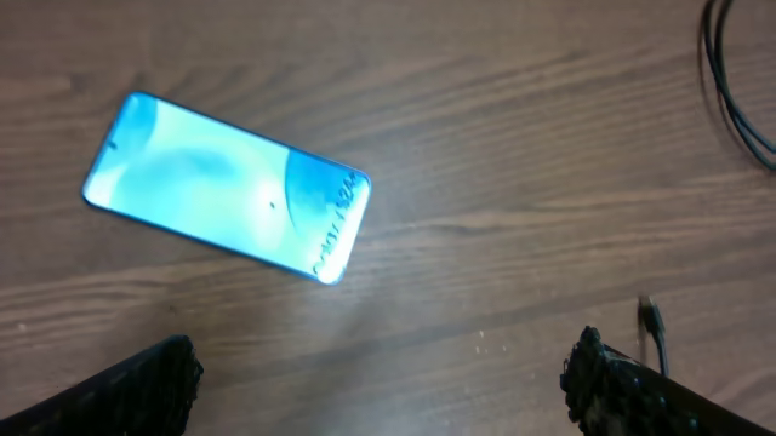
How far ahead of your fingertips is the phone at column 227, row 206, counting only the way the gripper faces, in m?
0.147m from the fingertips.
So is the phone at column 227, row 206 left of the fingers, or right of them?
I'm going with left.
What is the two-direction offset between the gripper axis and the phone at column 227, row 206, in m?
Go 0.098m to the left and 0.026m down.
